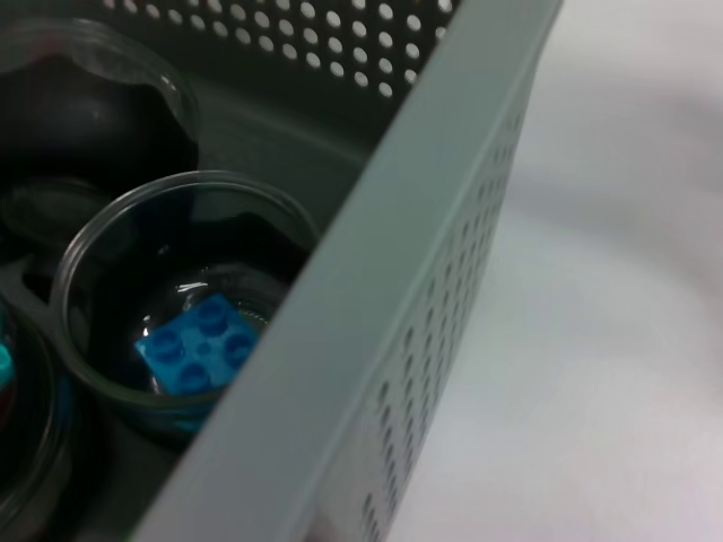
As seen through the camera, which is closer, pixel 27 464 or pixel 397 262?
pixel 397 262

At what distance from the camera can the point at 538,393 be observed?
0.22m

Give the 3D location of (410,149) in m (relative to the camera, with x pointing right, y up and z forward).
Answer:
(0.006, 0.013, 0.072)

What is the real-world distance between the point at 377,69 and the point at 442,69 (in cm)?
16.8

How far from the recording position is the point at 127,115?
20.5 cm

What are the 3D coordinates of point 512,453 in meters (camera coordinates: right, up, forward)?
(0.047, -0.053, 0.207)

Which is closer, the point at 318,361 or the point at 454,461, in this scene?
the point at 318,361

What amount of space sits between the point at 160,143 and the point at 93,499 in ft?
0.35

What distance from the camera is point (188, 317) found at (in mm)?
214

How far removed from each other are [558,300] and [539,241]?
25mm

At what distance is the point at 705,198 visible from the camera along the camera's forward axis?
0.25 meters

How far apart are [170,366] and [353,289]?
0.15 meters

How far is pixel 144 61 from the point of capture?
0.22 meters

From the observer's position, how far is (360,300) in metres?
0.06

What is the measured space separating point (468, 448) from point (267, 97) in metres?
0.16

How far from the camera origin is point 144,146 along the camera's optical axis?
209 millimetres

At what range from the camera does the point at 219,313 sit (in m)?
0.21

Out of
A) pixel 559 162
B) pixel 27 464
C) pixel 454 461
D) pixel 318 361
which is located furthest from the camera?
pixel 559 162

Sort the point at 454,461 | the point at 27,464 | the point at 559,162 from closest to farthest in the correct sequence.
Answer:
the point at 27,464 → the point at 454,461 → the point at 559,162

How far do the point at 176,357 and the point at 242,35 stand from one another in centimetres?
12.4

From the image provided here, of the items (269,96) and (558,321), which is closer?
(558,321)

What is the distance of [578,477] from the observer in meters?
0.20

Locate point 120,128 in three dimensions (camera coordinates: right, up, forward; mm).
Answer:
(-69, 43, 204)
